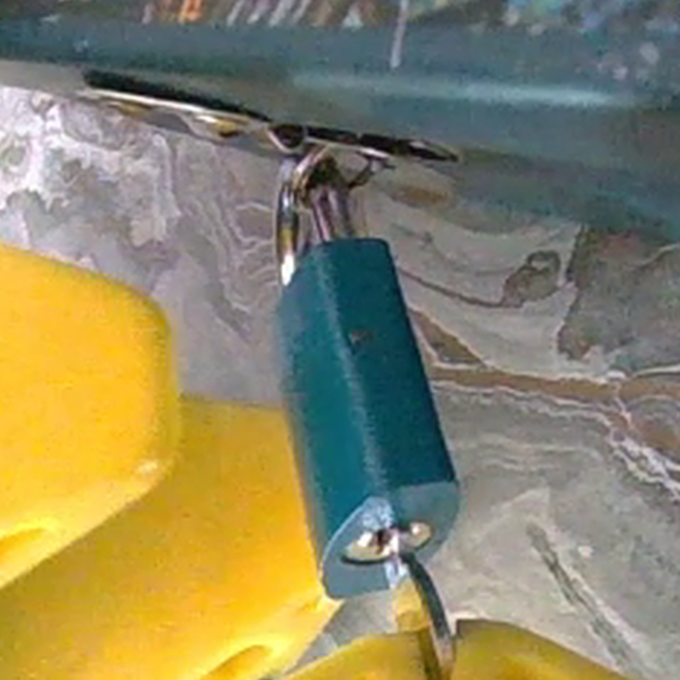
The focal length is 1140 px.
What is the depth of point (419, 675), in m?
0.08
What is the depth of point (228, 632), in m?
0.13
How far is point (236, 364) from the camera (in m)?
0.19
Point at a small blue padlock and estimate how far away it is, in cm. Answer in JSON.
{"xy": [379, 480], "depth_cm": 8.5}
